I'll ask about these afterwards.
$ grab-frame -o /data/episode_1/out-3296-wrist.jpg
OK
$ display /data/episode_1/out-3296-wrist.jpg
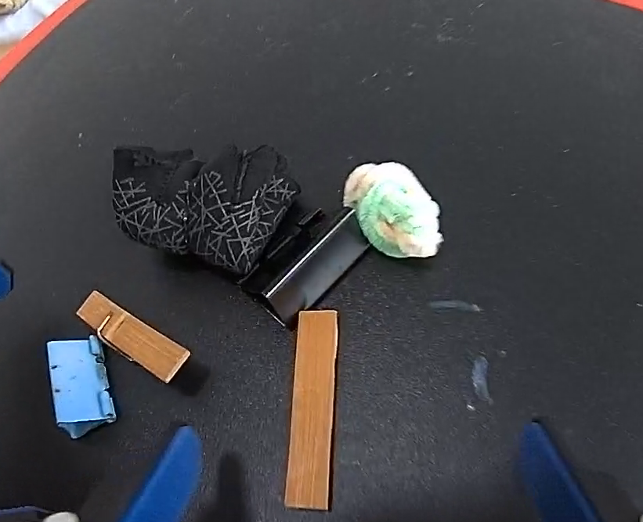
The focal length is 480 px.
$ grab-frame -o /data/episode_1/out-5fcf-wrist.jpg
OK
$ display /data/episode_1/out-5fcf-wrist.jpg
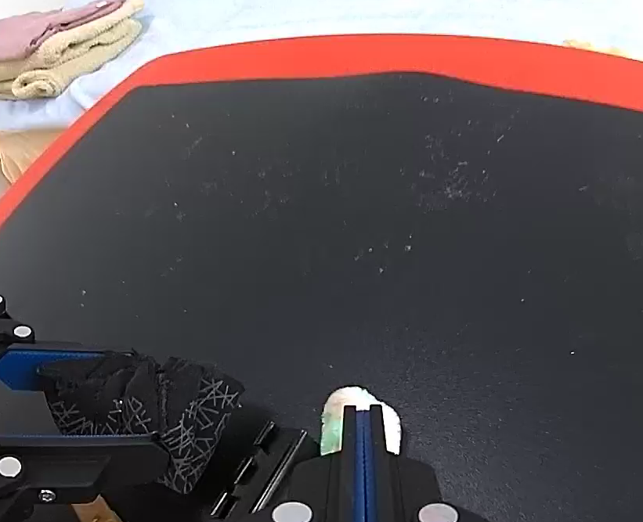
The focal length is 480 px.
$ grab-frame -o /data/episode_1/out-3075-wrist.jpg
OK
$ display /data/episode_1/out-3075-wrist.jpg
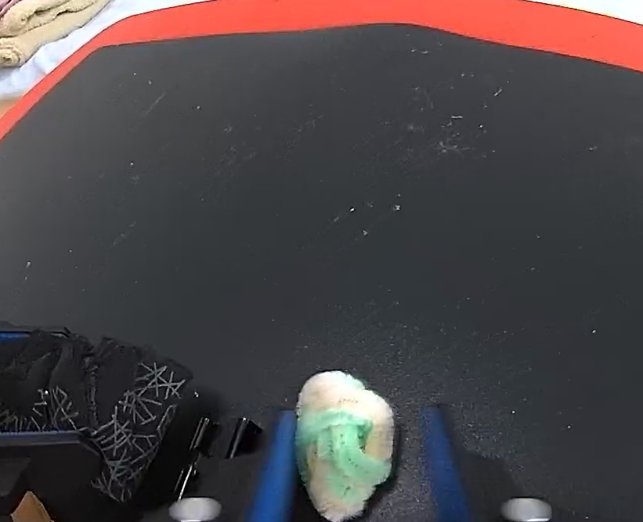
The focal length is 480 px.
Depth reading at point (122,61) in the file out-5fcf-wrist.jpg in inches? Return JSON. {"answer_in": 26.8}
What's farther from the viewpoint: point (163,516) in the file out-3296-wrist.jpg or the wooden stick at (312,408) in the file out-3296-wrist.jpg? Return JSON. {"answer": "wooden stick at (312,408) in the file out-3296-wrist.jpg"}
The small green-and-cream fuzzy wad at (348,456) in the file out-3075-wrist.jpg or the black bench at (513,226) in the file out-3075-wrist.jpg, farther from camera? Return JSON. {"answer": "black bench"}
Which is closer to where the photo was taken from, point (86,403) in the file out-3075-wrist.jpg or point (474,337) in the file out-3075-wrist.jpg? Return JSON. {"answer": "point (86,403) in the file out-3075-wrist.jpg"}
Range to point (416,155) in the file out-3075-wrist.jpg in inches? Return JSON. {"answer_in": 7.5}
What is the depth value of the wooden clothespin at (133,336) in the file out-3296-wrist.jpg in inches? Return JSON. {"answer_in": 5.8}
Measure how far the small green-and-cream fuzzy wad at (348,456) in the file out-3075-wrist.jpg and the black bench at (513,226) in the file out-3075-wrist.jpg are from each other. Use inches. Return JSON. {"answer_in": 3.9}
